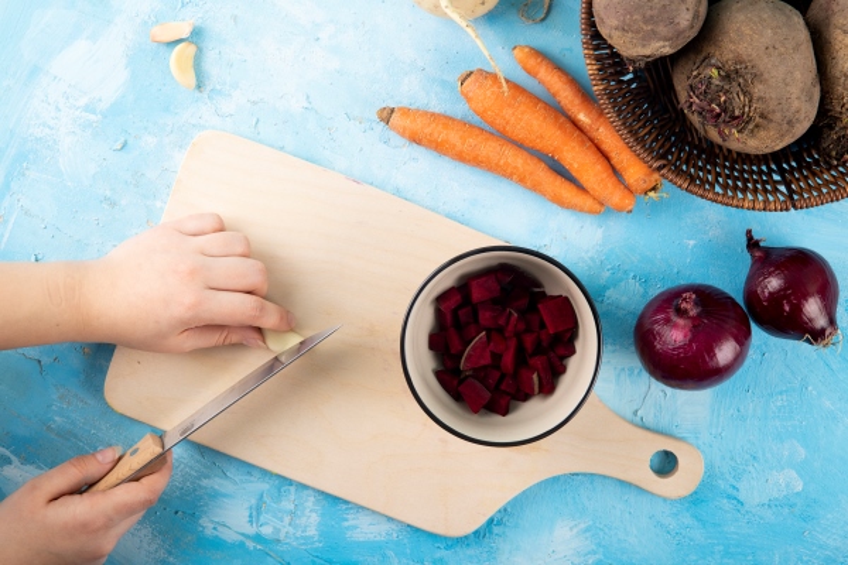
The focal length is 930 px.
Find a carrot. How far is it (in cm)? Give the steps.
Pixel: (485, 153)
Edges: (383, 108), (601, 206)
Size in pixels = √((601 − 383)² + (206 − 108)²) = 239 px
Real size ≈ 17.1 cm
Depth = focal length × real size ÷ size in pixels = 930 × 17.1 ÷ 239 = 66.5 cm
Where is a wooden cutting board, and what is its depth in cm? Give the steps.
Pixel: (361, 365)
Edges: (166, 216), (679, 496)
Size in pixels = √((679 − 166)² + (496 − 216)²) = 584 px
Real size ≈ 41.4 cm
Depth = focal length × real size ÷ size in pixels = 930 × 41.4 ÷ 584 = 65.9 cm
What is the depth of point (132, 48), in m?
0.687
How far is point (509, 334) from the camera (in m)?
0.615
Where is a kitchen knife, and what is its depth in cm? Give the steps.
Pixel: (191, 424)
Edges: (89, 489), (338, 328)
Size in pixels = √((338 − 89)² + (489 − 328)²) = 297 px
Real size ≈ 19.4 cm
Depth = focal length × real size ÷ size in pixels = 930 × 19.4 ÷ 297 = 60.7 cm
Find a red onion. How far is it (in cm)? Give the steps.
Pixel: (792, 293)
Edges: (745, 233), (833, 341)
Size in pixels = √((833 − 745)² + (341 − 233)²) = 139 px
Real size ≈ 9.5 cm
Depth = focal length × real size ÷ size in pixels = 930 × 9.5 ÷ 139 = 63.6 cm
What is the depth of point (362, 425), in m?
0.658
